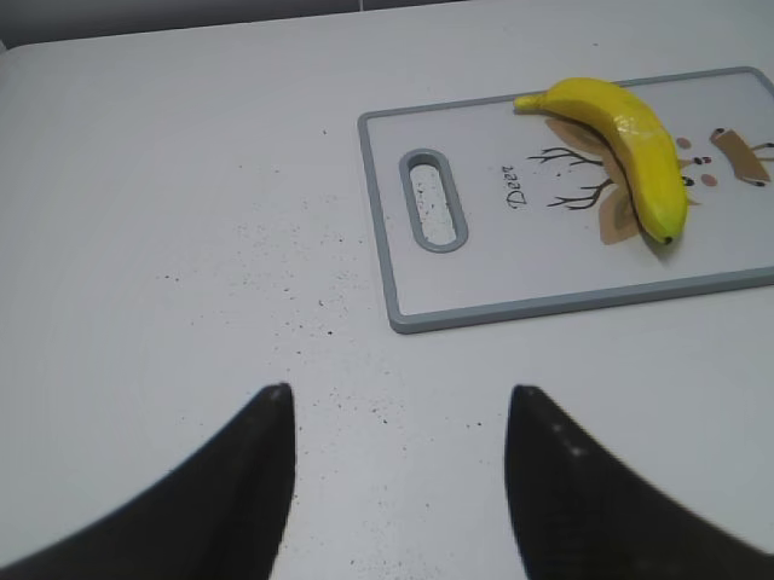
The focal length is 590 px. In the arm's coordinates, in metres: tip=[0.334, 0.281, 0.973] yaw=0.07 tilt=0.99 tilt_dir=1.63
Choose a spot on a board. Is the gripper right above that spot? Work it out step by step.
Board: at (485, 318)
Spot straight below the gripper: below the image
Offset right in the image ≈ 0.062 m
Offset up in the image ≈ 0.162 m
Image right, in the arm's axes = (cos(yaw), sin(yaw)) = (cos(0.07), sin(0.07)) = (0.998, 0.070)
Image up, in the arm's axes = (-sin(yaw), cos(yaw)) = (-0.070, 0.998)
Move = offset right * image right + offset up * image up = 0.062 * (0.998, 0.070) + 0.162 * (-0.070, 0.998) = (0.051, 0.166) m
Target = tip + move = (0.334, 0.281) + (0.051, 0.166) = (0.385, 0.447) m
Distance to move = sqrt(0.051^2 + 0.166^2) = 0.174 m
Lined up (within 0.02 m)? 0.174 >= 0.02, so no
